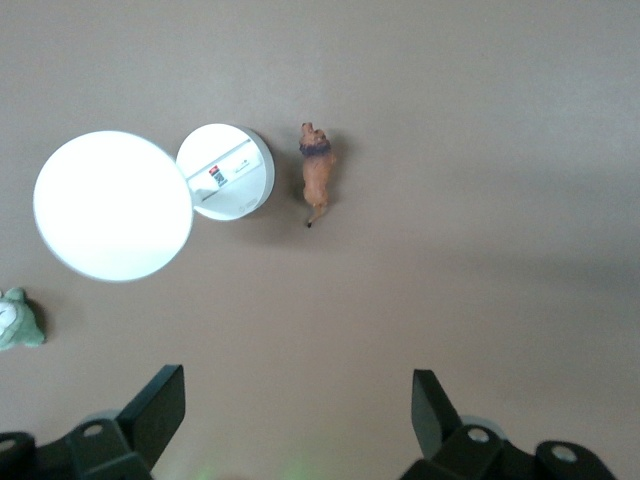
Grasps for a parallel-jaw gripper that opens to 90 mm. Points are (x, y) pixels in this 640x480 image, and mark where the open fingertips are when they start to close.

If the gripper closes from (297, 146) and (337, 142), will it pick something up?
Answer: Yes

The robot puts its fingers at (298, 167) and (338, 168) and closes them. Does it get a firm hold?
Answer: Yes

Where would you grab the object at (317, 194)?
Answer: [[295, 166], [341, 166]]

